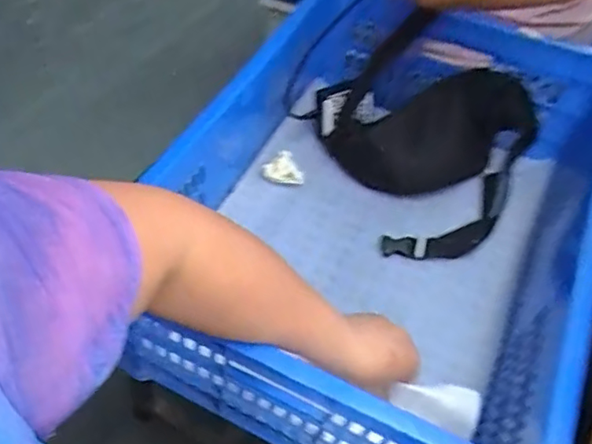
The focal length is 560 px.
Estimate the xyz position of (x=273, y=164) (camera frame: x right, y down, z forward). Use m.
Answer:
(-0.035, -0.077, 0.810)

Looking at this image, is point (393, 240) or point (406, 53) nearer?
point (393, 240)

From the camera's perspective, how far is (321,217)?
78.6cm

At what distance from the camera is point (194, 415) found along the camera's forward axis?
102.4 centimetres

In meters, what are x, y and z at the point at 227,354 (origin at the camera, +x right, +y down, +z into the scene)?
(-0.059, 0.114, 0.471)

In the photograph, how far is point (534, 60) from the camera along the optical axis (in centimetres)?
87.2

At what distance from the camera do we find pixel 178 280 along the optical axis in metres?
0.350

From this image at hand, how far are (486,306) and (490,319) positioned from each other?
18 mm

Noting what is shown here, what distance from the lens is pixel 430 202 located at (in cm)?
84.0

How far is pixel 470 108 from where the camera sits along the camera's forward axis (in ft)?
2.778

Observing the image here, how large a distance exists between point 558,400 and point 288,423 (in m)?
0.223

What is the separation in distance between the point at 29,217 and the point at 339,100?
67.4 centimetres

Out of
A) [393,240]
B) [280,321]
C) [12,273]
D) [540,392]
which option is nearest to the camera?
[12,273]

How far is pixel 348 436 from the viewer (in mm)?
485

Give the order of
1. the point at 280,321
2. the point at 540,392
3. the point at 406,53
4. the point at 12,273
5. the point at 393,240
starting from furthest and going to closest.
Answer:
the point at 406,53
the point at 393,240
the point at 540,392
the point at 280,321
the point at 12,273

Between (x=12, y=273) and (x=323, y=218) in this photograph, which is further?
(x=323, y=218)

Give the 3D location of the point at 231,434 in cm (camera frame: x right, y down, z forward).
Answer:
(-12.3, 40.9, 103.8)

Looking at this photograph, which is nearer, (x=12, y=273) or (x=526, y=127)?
(x=12, y=273)

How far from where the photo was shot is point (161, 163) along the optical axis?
0.568 meters

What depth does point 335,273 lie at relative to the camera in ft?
2.326

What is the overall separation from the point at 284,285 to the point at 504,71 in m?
0.584

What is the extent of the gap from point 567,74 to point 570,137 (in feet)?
0.276

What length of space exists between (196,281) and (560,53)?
2.292 ft
